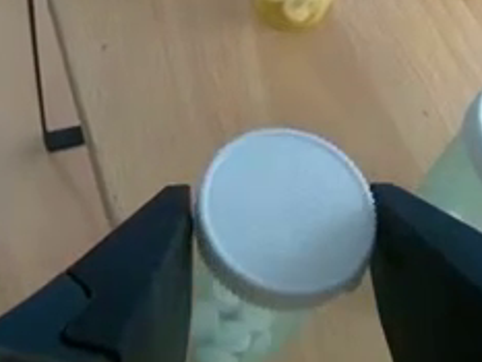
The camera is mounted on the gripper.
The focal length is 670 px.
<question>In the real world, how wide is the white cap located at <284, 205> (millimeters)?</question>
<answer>26 millimeters</answer>
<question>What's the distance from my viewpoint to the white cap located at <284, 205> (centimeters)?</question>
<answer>9.7 centimeters</answer>
